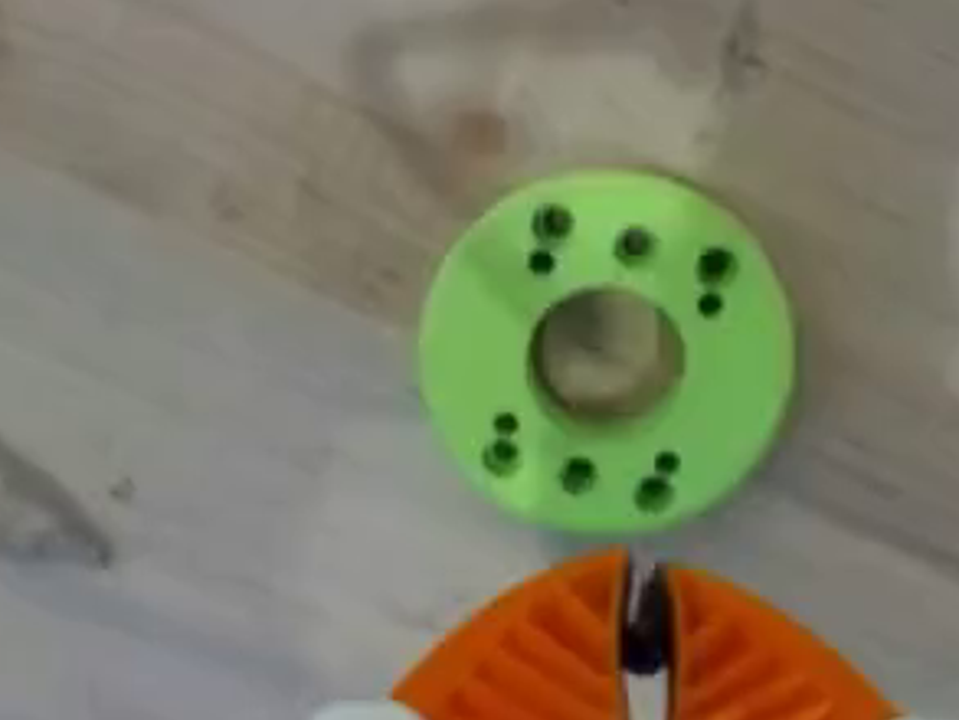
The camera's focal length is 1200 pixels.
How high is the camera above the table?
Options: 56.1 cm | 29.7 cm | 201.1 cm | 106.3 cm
29.7 cm
